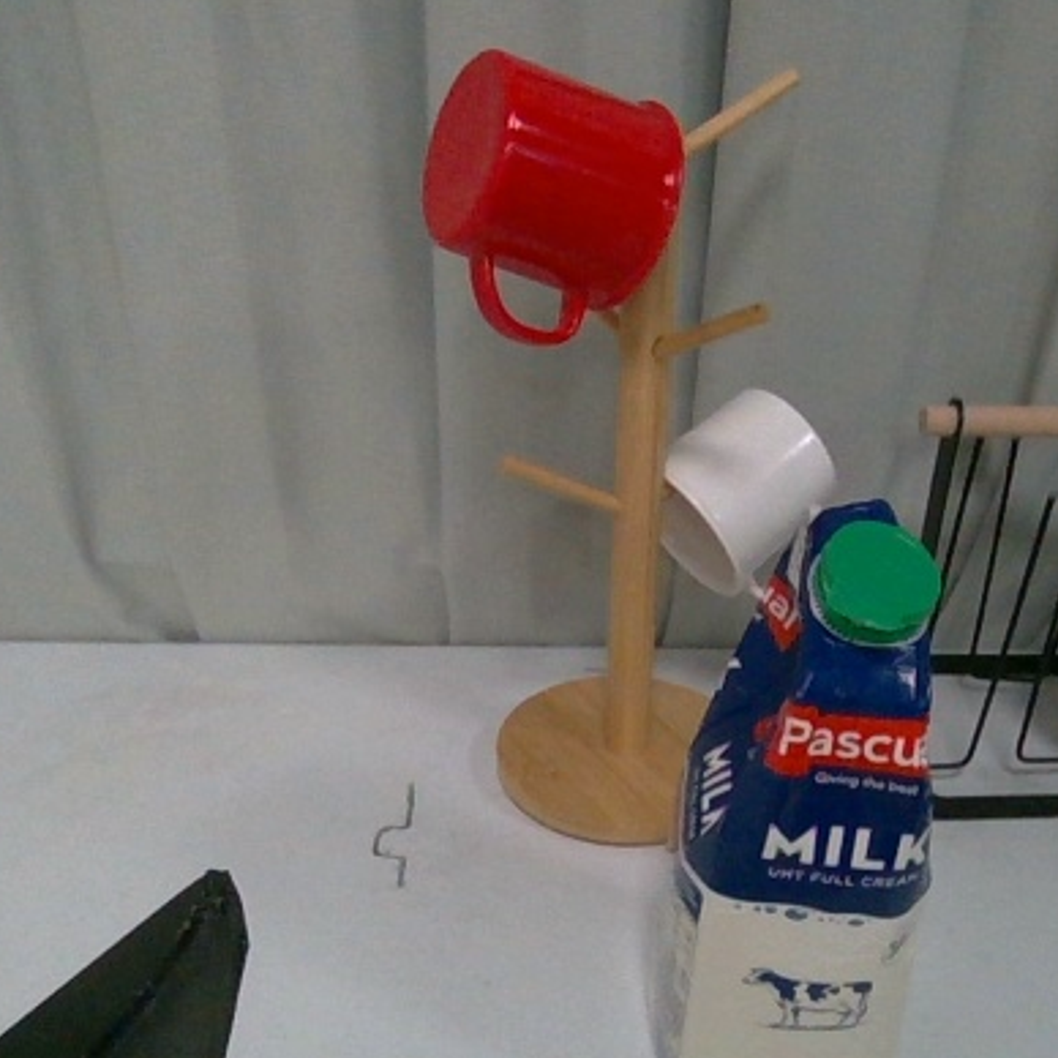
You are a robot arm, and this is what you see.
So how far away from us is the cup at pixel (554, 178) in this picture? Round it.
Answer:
~35 centimetres
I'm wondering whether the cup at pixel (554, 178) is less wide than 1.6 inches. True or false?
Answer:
false
